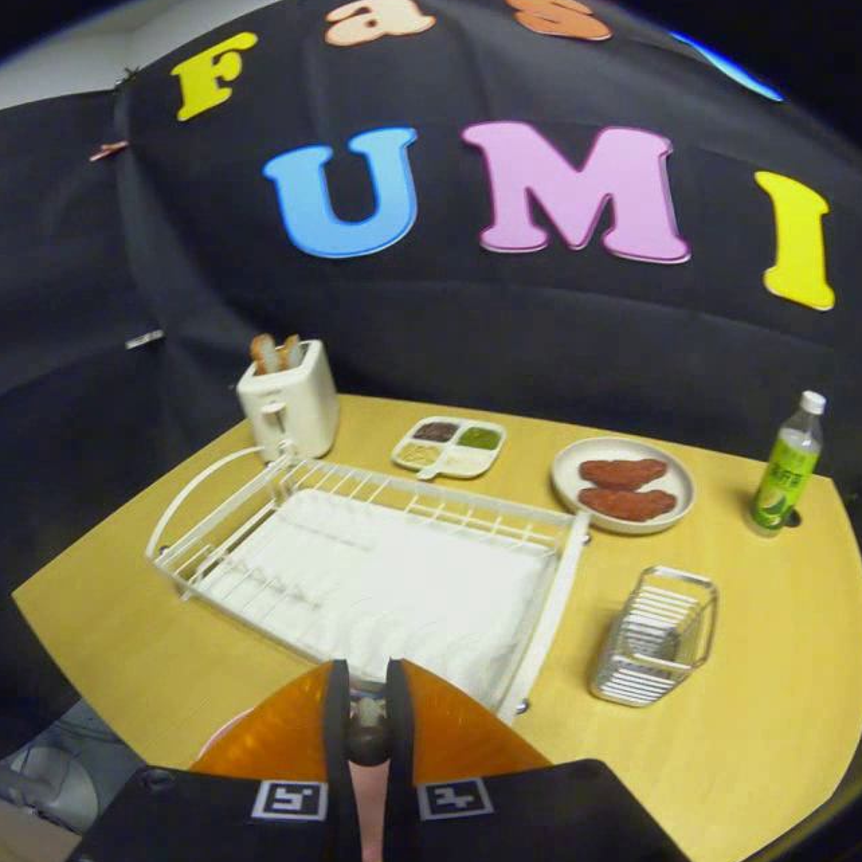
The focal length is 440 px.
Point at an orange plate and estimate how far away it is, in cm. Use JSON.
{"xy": [294, 740], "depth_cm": 8.8}
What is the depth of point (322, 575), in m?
0.47
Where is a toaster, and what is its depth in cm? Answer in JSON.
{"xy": [288, 398], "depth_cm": 61.7}
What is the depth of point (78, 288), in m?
0.76
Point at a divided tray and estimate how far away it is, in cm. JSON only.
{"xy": [449, 446], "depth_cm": 65.9}
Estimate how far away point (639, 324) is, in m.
0.59
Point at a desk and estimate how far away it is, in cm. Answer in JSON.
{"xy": [147, 646], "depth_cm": 41.6}
